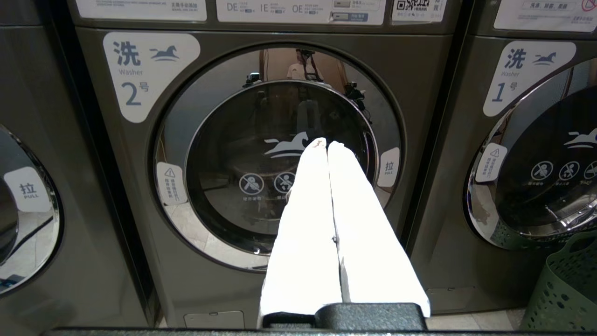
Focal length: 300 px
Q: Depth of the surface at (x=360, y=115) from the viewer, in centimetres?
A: Approximately 62.4 centimetres.
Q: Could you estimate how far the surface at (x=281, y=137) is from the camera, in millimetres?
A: Estimated at 621 millimetres.
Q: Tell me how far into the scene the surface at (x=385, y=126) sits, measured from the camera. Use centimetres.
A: 64.7 centimetres.
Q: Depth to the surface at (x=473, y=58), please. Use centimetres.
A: The depth is 60.4 centimetres.
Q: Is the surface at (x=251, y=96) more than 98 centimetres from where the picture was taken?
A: No.
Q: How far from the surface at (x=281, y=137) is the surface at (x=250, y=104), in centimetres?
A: approx 9.3 centimetres
